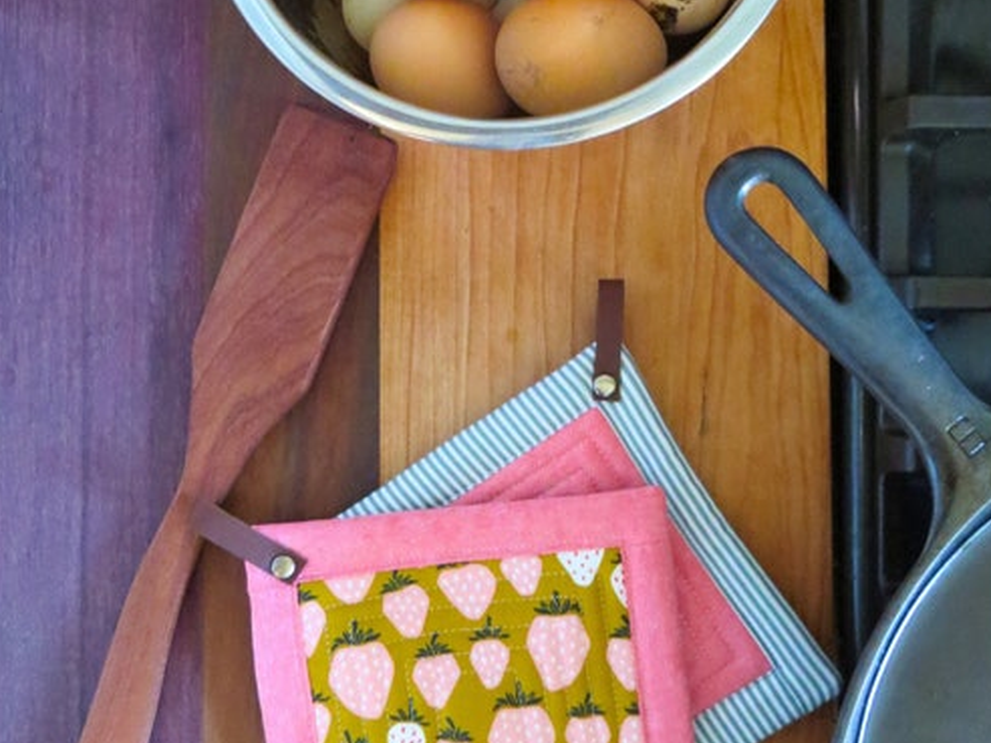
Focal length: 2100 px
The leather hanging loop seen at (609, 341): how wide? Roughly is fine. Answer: Approx. 1 cm.
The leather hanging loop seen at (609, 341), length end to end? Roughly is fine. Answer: Approx. 4 cm.
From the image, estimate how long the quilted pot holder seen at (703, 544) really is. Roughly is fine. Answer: Approx. 16 cm.
